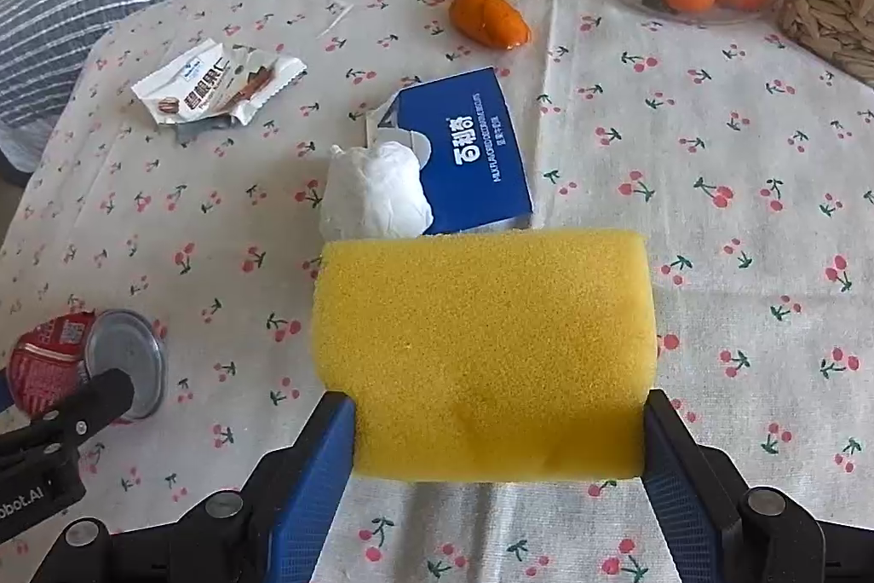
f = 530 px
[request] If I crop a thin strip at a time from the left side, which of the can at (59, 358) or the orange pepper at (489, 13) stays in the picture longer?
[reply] The orange pepper.
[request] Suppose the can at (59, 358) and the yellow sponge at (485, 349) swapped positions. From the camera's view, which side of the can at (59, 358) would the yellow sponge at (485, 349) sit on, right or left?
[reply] Left.
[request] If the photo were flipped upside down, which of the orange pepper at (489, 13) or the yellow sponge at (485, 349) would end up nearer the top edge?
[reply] The yellow sponge.
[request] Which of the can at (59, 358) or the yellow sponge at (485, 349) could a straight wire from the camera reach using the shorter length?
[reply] The yellow sponge.
